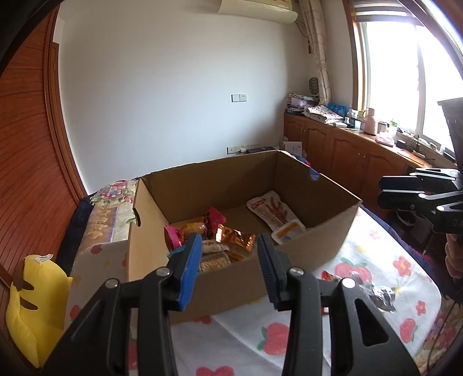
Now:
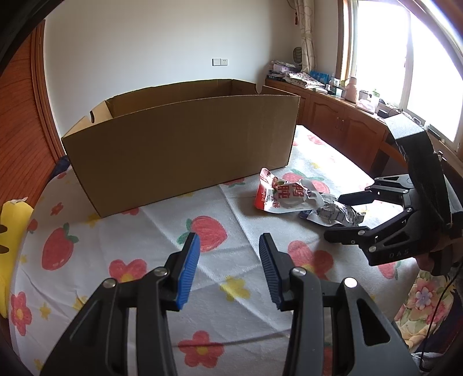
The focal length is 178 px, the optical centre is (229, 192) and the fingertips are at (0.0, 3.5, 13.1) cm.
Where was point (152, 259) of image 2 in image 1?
[237, 365]
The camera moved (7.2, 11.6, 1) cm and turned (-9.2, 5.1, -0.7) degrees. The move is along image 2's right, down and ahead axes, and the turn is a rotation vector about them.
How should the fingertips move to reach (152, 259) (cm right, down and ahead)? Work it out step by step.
Same point in image 1: (237, 365)
Lens distortion: too large to triangulate
Depth by eye ~ 16.0 cm
Right of the camera ~ -7.9 cm
Down from the camera ~ 6.9 cm
Offset = (right, down, depth) - fingertips = (-7.9, 6.9, 16.0) - (0.0, 3.5, 13.1) = (-7.9, 3.4, 2.9) cm
Between the fingers? no
